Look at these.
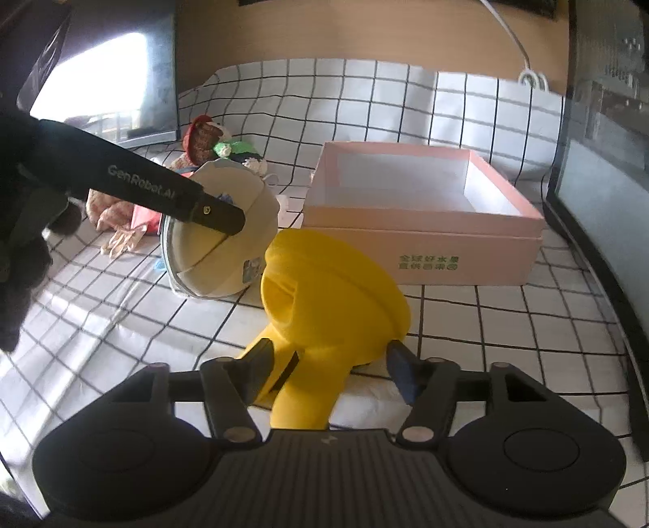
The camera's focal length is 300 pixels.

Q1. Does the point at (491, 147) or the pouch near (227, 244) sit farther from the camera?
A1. The more distant is the point at (491, 147).

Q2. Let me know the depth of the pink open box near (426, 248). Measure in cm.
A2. The camera is 22.3 cm from the pink open box near (426, 248).

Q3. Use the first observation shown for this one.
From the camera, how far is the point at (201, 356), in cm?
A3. 19.0 cm from the camera.

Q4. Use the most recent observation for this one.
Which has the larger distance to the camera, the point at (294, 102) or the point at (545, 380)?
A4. Probably the point at (294, 102).

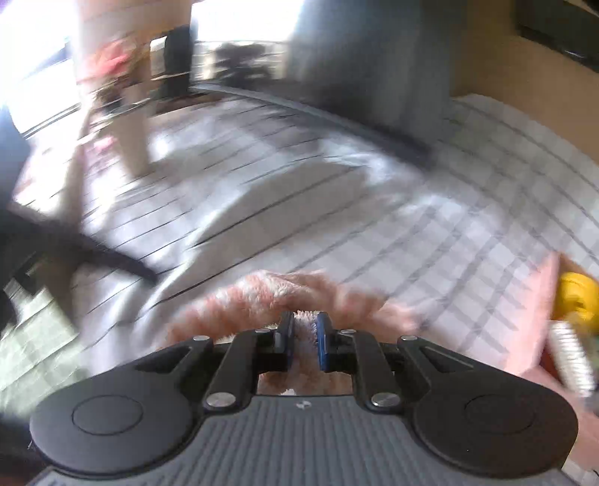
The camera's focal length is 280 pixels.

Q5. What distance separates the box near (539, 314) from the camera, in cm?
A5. 20.9 cm.

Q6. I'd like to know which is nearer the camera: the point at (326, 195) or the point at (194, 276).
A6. The point at (194, 276) is nearer.

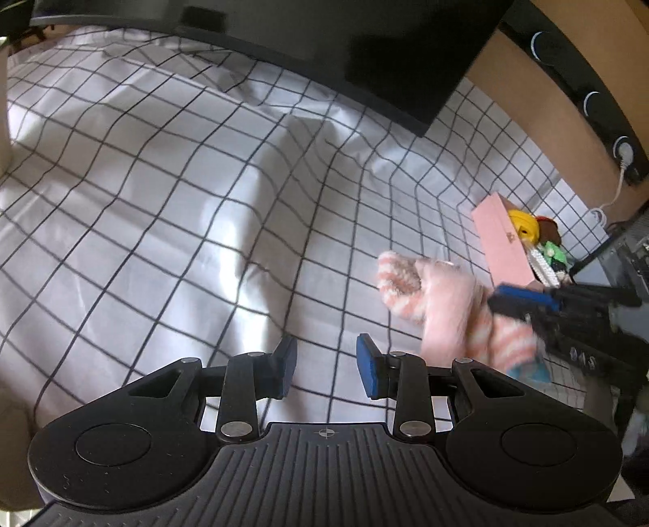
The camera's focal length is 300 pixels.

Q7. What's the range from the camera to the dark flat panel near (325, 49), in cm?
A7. Close to 28.3 cm.

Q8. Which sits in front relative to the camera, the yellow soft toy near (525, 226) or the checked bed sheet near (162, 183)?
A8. the checked bed sheet

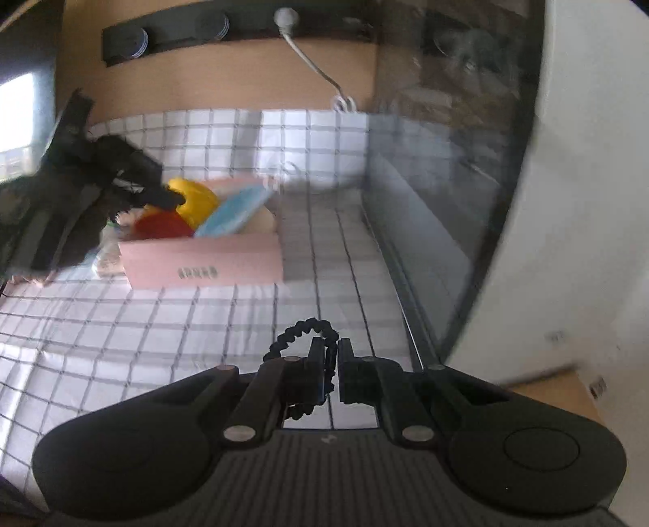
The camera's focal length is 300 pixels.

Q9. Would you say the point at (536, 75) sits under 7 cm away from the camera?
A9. No

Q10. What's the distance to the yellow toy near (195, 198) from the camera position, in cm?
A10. Maybe 37.9 cm.

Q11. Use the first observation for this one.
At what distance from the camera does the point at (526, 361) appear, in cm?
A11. 17.4 cm, roughly.

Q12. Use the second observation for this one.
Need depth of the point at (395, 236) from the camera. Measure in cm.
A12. 36.2 cm.

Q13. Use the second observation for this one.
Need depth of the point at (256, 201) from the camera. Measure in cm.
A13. 33.7 cm.

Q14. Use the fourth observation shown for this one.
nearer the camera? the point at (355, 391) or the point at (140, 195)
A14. The nearer one is the point at (355, 391).

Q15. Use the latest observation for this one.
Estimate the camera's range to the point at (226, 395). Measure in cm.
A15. 7.4 cm.

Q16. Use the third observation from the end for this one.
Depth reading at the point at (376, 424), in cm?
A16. Approximately 5.0 cm.

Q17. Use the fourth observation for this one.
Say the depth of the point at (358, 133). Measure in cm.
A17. About 45.2 cm.

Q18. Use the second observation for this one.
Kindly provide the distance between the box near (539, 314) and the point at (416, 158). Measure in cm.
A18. That's roughly 22.2 cm.

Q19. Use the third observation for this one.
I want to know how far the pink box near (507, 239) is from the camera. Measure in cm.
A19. Close to 39.3 cm.

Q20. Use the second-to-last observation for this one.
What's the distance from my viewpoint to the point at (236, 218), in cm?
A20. I'd estimate 22.4 cm.

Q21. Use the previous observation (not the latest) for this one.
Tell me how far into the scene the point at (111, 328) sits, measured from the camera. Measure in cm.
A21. Roughly 16.1 cm.

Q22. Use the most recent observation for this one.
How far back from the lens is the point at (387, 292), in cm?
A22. Roughly 33.5 cm from the viewpoint.

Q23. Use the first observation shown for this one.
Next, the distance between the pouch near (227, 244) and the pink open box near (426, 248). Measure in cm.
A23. Somewhere around 14.6 cm.

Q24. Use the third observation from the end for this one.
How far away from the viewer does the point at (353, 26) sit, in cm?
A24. It's 27.7 cm away.

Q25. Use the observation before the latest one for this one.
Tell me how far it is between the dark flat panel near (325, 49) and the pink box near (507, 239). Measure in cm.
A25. Looks like 35.8 cm.

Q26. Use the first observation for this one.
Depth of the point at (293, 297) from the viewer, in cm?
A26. Estimated at 12.6 cm.

